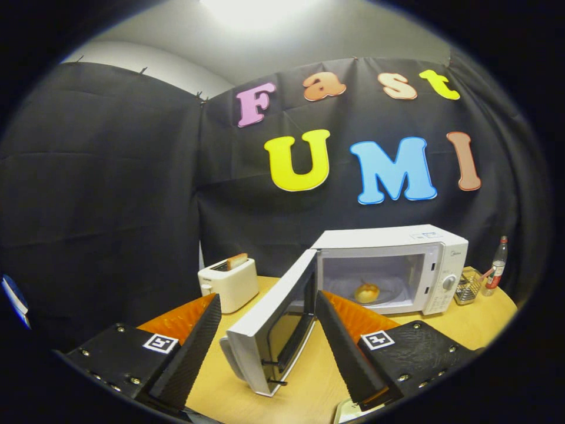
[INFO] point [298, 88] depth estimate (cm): 85
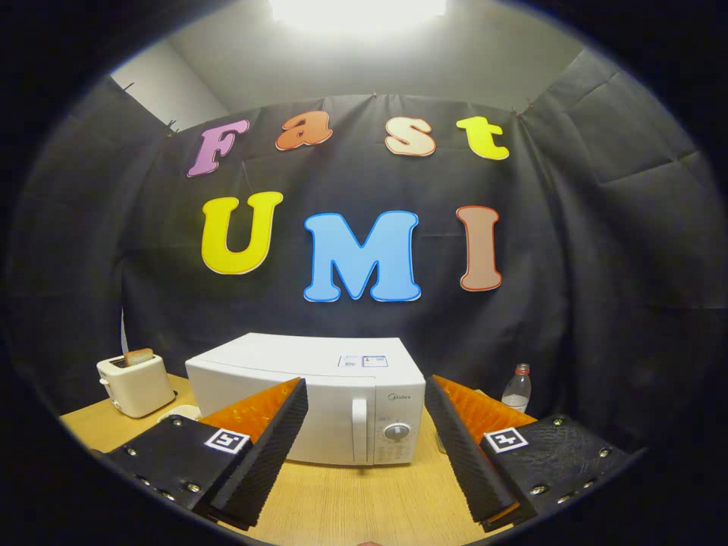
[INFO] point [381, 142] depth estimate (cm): 77
